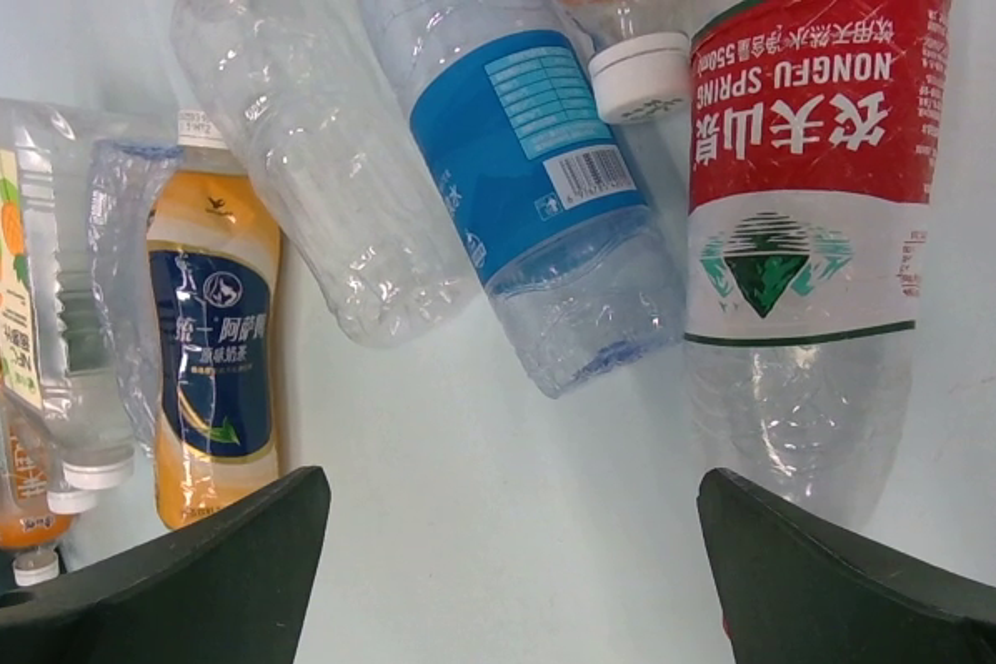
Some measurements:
Operator: In the camera image, which one lacks the other on its left side: the blue-label bottle located at <535, 125> or the red-label bottle located at <818, 150>?
Robot: The blue-label bottle
Operator: If you listed the objects in the order a Hebrew reader scans a line, which comes last, the blue-label bottle located at <535, 125> or the red-label bottle located at <818, 150>?
Robot: The blue-label bottle
